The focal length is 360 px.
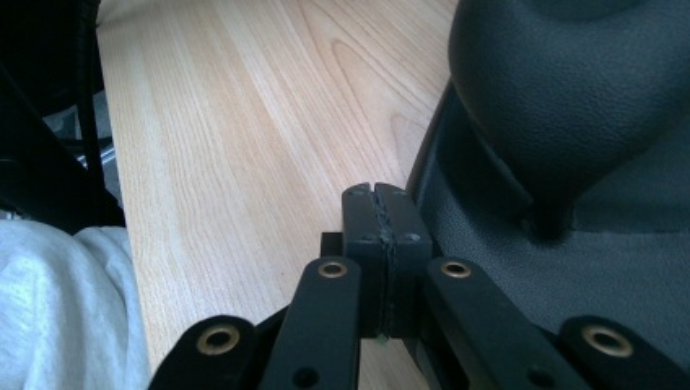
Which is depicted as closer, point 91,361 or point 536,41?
point 536,41

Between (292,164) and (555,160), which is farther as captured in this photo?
(292,164)

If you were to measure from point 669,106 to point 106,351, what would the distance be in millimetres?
210

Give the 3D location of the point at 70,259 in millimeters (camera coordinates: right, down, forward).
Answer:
(-134, 32, 171)

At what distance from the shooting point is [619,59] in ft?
0.262

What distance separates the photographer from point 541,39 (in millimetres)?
85

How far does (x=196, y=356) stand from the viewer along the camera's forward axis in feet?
0.175

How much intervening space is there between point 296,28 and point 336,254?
150 mm

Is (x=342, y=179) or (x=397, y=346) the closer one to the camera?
(x=397, y=346)

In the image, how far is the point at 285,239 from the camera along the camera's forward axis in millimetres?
137

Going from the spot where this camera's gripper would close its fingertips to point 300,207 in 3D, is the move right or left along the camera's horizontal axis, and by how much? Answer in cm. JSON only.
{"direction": "left", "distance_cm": 2.6}

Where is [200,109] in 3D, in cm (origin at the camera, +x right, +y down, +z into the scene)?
(-7.3, -4.4, 18.1)

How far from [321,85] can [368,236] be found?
0.110m

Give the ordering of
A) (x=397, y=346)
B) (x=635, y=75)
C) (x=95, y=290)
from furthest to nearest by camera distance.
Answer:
(x=95, y=290) → (x=397, y=346) → (x=635, y=75)

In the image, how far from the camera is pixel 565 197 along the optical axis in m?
0.101

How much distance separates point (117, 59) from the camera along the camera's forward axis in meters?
0.219

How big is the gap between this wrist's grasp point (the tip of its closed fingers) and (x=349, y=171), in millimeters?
36

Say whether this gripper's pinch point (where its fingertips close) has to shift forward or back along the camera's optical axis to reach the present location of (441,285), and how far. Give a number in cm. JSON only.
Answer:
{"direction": "back", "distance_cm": 4.7}

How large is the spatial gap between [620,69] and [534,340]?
6.7 cm

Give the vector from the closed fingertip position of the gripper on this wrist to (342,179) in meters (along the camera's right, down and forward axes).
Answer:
(-0.009, -0.013, 0.031)

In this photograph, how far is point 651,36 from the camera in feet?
0.256

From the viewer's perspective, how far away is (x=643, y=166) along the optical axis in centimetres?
11.6

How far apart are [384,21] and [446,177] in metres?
0.108

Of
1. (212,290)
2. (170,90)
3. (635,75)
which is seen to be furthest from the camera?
(170,90)

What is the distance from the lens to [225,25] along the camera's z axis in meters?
0.207

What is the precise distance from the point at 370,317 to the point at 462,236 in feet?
0.114

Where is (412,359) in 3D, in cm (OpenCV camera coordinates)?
(2.1, 5.1, 10.8)
